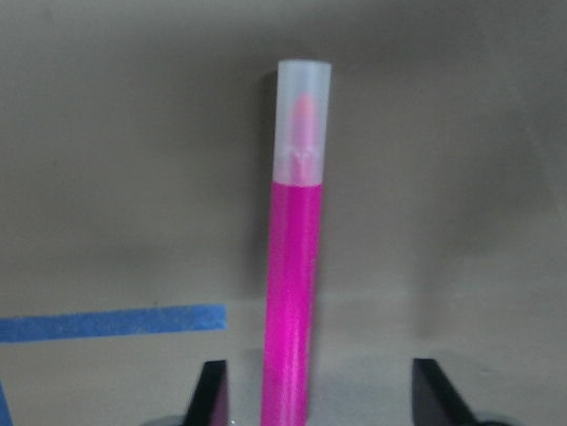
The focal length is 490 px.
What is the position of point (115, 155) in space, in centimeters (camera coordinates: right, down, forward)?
(-5.7, -2.0, 16.7)

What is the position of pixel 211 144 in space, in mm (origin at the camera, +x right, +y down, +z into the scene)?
(-24, -23, 161)

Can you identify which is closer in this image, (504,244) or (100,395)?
(504,244)

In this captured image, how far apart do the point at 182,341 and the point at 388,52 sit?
0.400ft

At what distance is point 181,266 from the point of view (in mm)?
173

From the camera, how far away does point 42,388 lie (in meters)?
0.194

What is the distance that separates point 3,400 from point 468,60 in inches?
8.41

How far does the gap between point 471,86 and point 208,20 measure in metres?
0.083

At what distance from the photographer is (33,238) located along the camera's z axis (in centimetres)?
17.9

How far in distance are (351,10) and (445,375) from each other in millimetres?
110

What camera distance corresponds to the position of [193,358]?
0.593 ft

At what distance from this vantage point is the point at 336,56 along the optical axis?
14.9cm

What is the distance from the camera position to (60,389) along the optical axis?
19.3 centimetres

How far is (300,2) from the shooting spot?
14.7 centimetres

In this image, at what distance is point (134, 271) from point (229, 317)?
0.038m

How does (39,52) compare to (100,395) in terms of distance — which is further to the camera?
(100,395)

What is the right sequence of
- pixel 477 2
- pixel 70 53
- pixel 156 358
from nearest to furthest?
pixel 477 2
pixel 70 53
pixel 156 358

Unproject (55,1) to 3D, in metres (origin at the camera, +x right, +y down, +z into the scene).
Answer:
(-0.074, -0.069, 0.158)

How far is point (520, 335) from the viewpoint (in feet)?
0.526

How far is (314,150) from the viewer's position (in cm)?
14.8

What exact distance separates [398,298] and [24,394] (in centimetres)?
15.2

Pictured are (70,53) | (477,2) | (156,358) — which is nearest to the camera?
(477,2)

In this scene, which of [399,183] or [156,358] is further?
[156,358]
